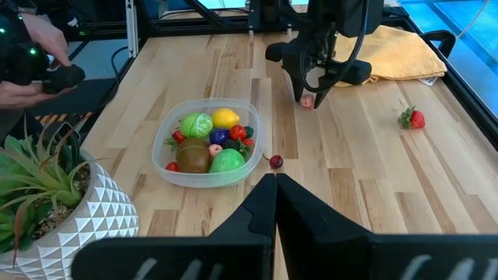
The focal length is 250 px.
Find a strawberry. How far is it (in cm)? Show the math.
Pixel: (410, 120)
Endpoints: (411, 107), (411, 127)
Apparent size = 127 - 107 = 20 px
Physical size ≈ 3.5 cm
Depth = focal length * physical size / apparent size = 250 * 3.5 / 20 = 43.8 cm
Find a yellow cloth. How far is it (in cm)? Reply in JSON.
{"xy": [394, 50], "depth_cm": 54.3}
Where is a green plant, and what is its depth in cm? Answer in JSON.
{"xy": [43, 159], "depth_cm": 22.6}
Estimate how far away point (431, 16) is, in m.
2.612
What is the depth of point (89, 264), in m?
0.035
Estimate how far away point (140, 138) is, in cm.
46.5
